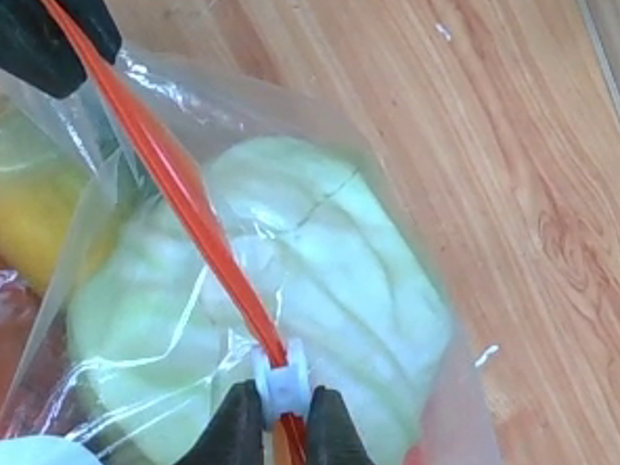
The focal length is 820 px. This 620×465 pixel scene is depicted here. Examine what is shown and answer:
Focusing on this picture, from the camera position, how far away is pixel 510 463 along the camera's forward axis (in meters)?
0.39

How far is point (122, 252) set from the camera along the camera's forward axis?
0.544 feet

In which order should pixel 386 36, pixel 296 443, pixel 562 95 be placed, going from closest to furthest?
pixel 296 443 → pixel 386 36 → pixel 562 95

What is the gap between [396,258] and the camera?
0.17 meters

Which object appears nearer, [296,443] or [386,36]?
[296,443]

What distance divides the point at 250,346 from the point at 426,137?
23.8cm

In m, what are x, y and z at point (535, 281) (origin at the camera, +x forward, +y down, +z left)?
(0.396, 0.024, -0.110)

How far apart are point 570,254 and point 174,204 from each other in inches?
11.65

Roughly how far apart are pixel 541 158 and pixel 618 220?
55 millimetres

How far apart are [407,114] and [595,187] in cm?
10.6

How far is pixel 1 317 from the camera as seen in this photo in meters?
0.17

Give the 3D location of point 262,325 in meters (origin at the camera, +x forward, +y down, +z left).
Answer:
(0.143, 0.017, 0.008)

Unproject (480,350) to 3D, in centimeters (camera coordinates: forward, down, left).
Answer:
(38.8, 5.7, -8.2)

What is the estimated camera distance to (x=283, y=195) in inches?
6.57

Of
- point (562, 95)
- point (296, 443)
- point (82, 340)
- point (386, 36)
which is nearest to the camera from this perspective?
point (296, 443)

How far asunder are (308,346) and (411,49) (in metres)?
0.25

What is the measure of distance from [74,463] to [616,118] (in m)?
0.34

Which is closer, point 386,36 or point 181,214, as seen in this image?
point 181,214

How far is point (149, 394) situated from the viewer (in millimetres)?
157

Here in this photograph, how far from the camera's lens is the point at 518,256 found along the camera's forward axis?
0.39 m

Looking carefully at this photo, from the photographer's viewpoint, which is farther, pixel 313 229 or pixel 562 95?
pixel 562 95

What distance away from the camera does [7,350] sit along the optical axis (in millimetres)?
163

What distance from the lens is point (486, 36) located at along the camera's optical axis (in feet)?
1.26
